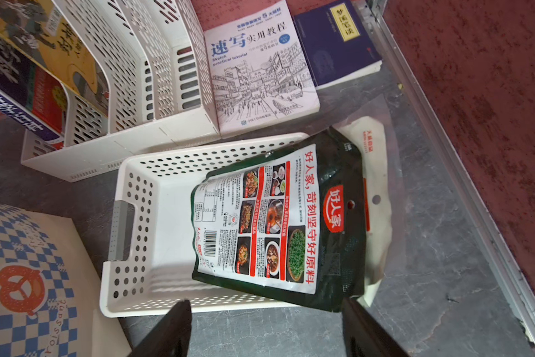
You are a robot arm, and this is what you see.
Prompt: Where do I need to move, side to side and up and down, to be pointing at the white file organizer at (143, 38) in inches?
Response: Left: 8.2 inches, up: 5.4 inches

Prompt: How far forward of the tool tip is the bag at (278, 221), along the tool axis in inches?
Response: 6.8 inches

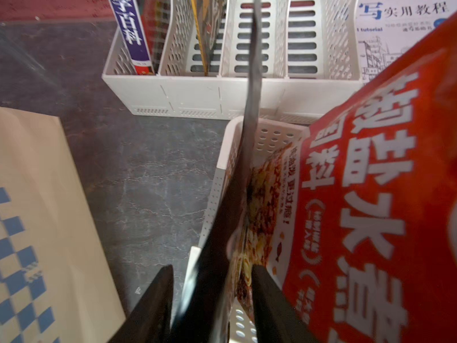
Prompt: Where do I need to move, side to side and up and down, to be pointing at the white file organizer at (310, 70) in inches?
Response: Right: 6.5 inches, up: 3.1 inches

Prompt: How far forward of the tool tip is the white file organizer at (310, 70), along the tool axis in inches?
Response: 11.5 inches

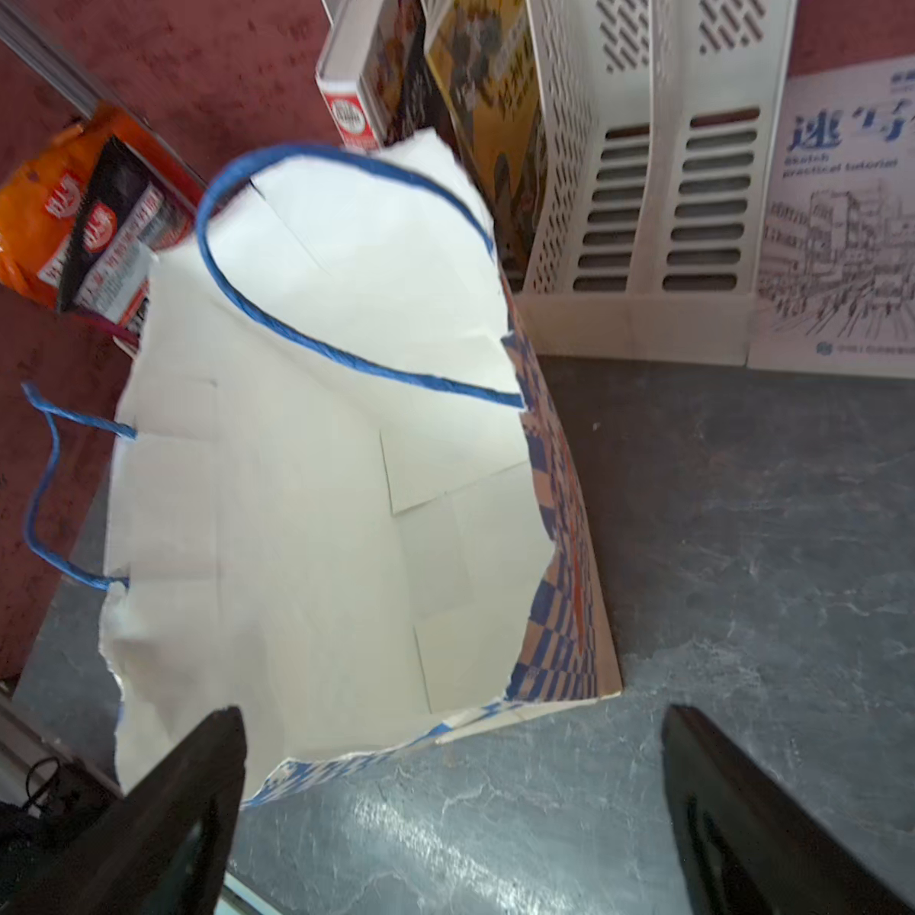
Prompt: How far forward of the tool tip is the bag at (349, 560), along the tool axis in inches?
Response: 9.9 inches

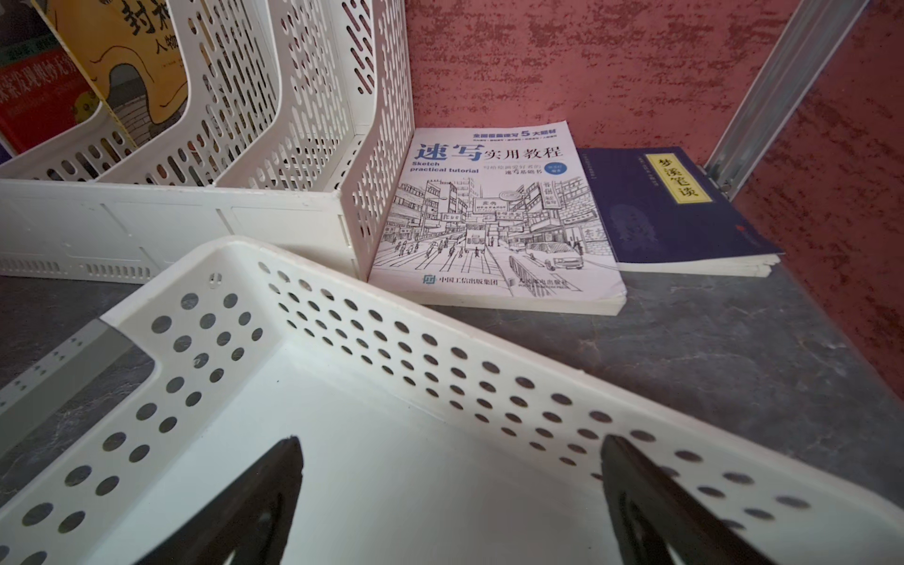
Prompt: How far forward of the tool tip is the white file organizer at (450, 430), along the tool axis in inches?
Response: 2.5 inches

